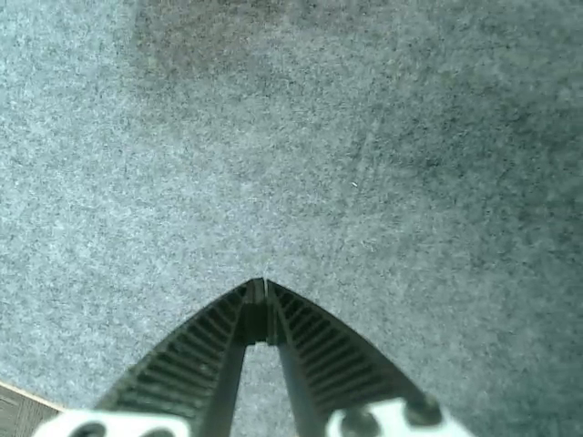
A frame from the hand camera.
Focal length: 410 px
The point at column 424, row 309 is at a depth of 252 millimeters.
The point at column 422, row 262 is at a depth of 249 millimeters.
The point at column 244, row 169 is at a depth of 257 millimeters.
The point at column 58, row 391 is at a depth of 295 millimeters.
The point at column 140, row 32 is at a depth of 256 millimeters.
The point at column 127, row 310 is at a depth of 281 millimeters.
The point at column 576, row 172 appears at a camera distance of 231 millimeters.
